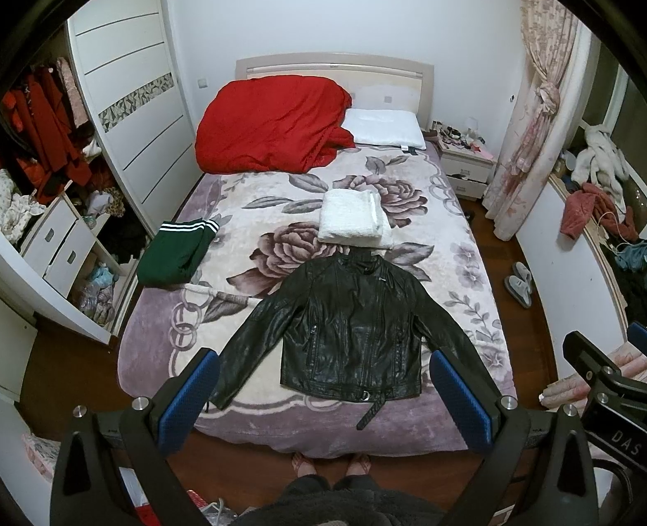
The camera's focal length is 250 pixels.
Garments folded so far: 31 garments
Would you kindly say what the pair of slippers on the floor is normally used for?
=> Slippers are normally worn on the feet for walking around indoors.
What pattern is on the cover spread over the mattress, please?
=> Large flowers with leaves
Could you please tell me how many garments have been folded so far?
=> So far, 31 garments have been folded.
Is the folded white fleecy garment at [353, 217] nearer the camera than the crumpled red duvet at [268, 126] is? (Y/N)
=> Y
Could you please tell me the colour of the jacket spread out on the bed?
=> The jacket spread out on the bed is black.
